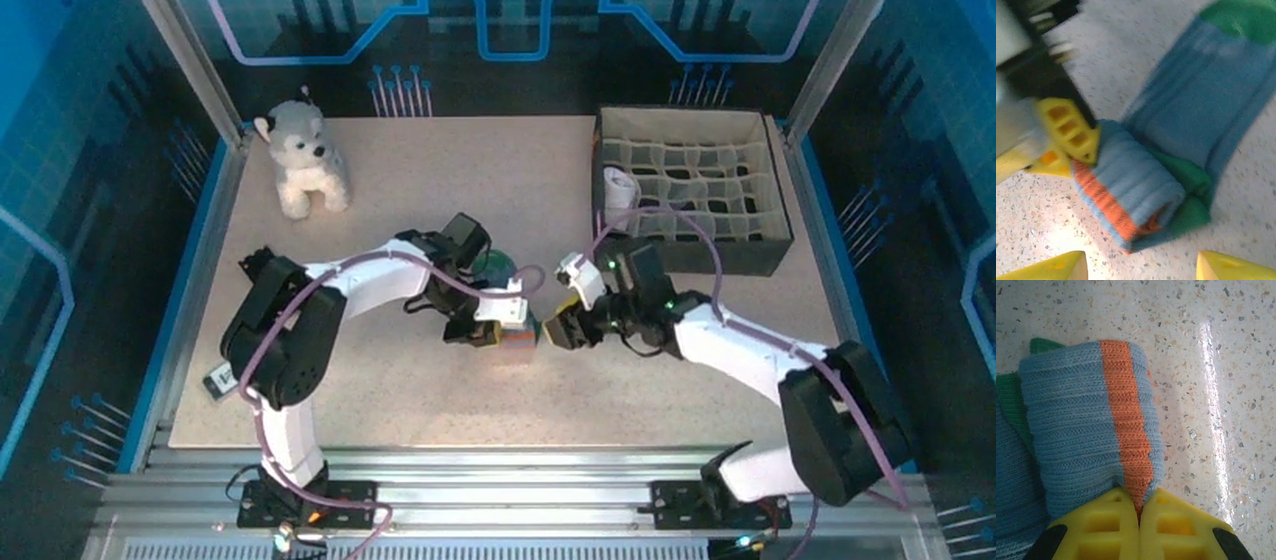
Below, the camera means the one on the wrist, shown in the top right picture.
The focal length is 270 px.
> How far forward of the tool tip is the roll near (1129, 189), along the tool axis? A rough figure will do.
Something like 61 millimetres.
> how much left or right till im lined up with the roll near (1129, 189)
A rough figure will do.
Approximately 6 millimetres left.
